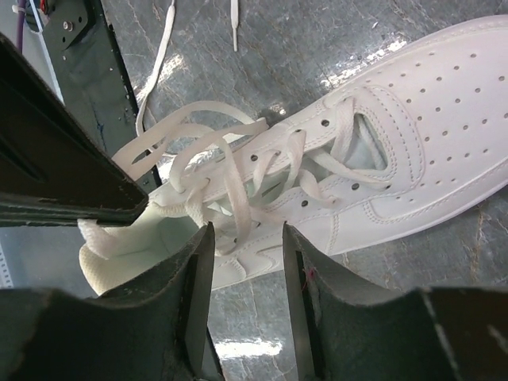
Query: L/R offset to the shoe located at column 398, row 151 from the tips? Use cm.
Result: It's 6.7 cm to the right.
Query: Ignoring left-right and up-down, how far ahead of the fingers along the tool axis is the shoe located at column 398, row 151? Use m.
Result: 0.021 m along the approach axis.
